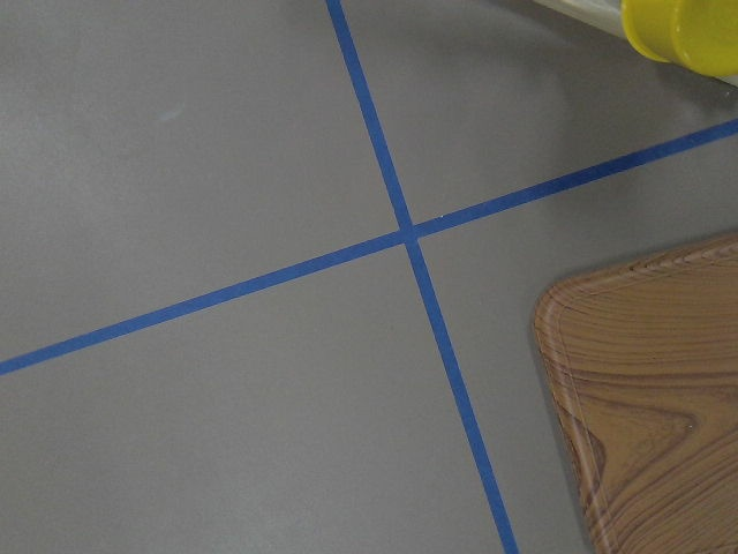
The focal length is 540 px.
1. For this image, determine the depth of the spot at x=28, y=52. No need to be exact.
16 inches
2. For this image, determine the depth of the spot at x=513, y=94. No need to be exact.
15 inches
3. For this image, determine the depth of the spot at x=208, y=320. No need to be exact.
16 inches
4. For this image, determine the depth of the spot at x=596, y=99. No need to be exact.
15 inches
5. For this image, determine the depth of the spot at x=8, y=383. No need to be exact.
16 inches
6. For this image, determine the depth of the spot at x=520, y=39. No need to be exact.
15 inches
